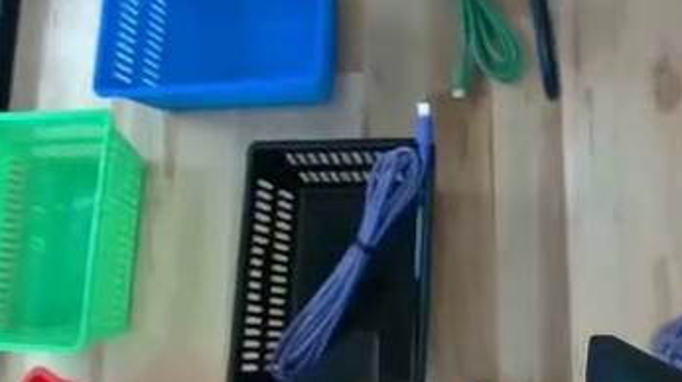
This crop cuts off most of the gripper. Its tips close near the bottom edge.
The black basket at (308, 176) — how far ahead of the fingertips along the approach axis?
Around 310 mm.
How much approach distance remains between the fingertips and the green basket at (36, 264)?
Around 328 mm.
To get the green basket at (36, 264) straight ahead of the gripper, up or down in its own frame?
Down.
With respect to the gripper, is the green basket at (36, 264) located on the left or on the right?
Left.
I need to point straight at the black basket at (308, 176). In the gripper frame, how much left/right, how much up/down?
Left by 89 mm / down by 32 mm.
